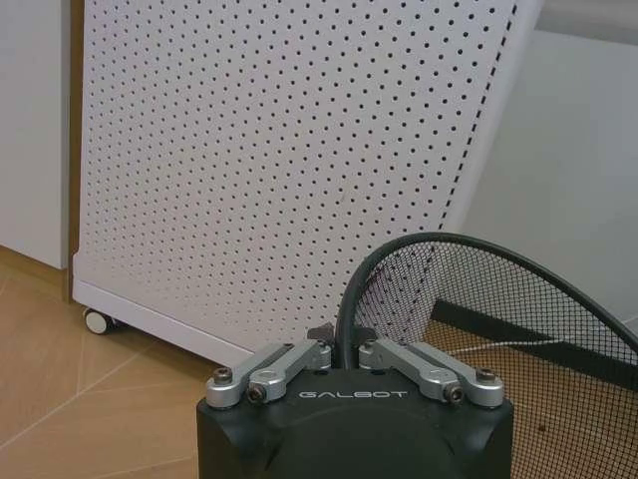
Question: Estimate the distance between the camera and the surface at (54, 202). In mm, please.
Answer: 666 millimetres

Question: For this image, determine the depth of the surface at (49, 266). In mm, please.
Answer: 770 millimetres

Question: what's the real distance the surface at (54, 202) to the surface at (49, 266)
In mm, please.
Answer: 177 millimetres

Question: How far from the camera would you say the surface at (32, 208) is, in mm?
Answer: 685 millimetres

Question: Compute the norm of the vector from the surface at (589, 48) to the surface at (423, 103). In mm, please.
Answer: 614 millimetres

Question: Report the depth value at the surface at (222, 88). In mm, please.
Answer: 482 millimetres

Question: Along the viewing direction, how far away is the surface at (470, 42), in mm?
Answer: 388 millimetres

